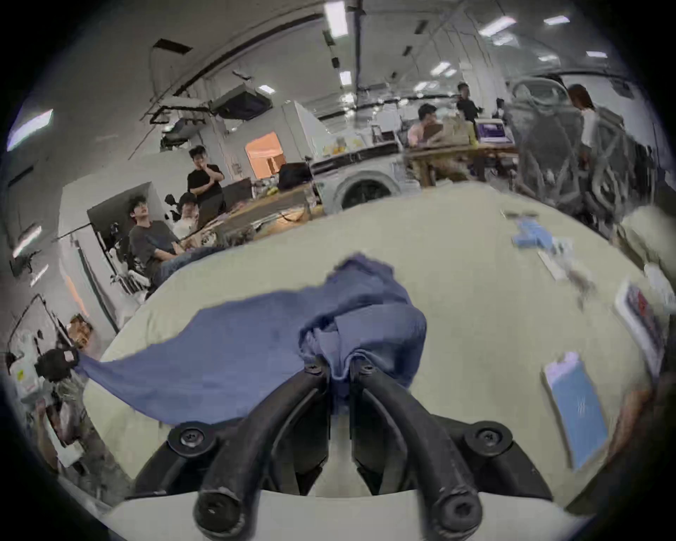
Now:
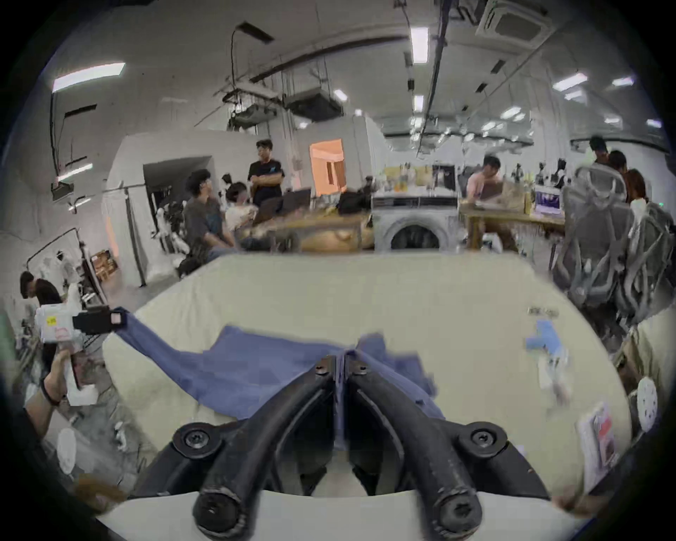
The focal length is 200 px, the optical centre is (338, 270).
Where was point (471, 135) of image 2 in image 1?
[405, 100]
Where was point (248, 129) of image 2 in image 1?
[181, 146]
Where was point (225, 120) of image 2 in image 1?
[157, 143]
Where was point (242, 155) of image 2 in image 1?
[179, 172]
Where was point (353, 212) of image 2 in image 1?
[295, 186]
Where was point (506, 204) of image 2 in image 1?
[450, 139]
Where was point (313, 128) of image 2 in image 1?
[245, 128]
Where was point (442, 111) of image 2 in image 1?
[371, 82]
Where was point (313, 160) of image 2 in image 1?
[252, 160]
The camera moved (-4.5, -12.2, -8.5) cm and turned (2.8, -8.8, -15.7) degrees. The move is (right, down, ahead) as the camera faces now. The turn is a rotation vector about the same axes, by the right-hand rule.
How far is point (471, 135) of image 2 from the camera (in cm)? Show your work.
Match in image 1: (405, 100)
Lens distortion: too large to triangulate
Estimated depth ≈ 553.8 cm
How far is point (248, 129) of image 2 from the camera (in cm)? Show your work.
Match in image 1: (181, 146)
Lens distortion: too large to triangulate
Estimated depth ≈ 494.1 cm
